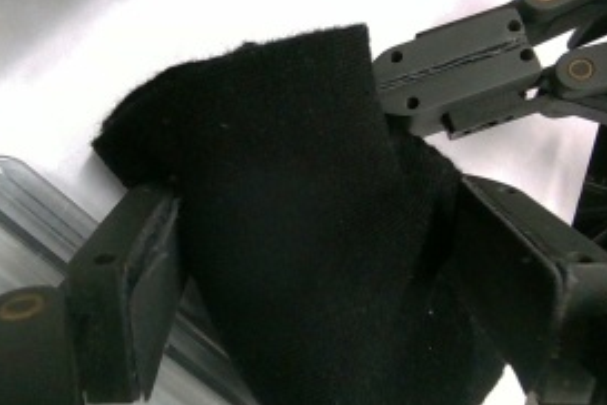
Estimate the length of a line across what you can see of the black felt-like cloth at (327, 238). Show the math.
True span ≈ 5.8 cm
Opposite edges: (210, 314), (447, 161)
Apparent span = √((447 − 210)² + (314 − 161)²) = 282 px
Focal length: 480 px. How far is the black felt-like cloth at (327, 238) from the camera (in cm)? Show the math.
Depth = focal length × true span ÷ apparent span = 480 × 5.8 ÷ 282 = 9.9 cm
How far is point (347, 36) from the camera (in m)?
0.084
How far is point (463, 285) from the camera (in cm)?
8.8
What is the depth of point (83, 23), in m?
0.109
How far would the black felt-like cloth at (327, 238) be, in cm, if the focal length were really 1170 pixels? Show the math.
Depth = focal length × true span ÷ apparent span = 1170 × 5.8 ÷ 282 = 24.1 cm
